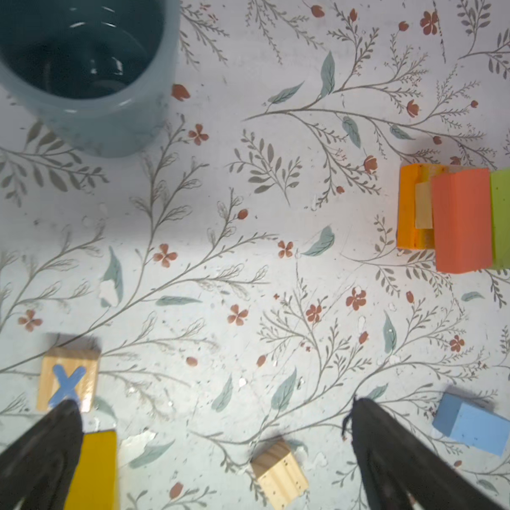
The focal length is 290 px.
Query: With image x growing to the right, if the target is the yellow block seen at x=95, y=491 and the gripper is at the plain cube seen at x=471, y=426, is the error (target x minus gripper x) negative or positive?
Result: Negative.
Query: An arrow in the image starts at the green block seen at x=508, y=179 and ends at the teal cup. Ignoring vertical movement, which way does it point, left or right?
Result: Left.
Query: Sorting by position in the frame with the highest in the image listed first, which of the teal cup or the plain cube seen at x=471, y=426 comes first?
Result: The teal cup.
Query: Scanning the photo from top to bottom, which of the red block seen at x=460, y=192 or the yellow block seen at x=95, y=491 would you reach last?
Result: The yellow block.
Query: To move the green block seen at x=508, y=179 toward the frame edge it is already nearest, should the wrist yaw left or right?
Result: Left.
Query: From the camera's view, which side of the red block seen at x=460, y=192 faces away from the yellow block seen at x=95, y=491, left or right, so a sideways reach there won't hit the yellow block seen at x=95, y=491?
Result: Right.
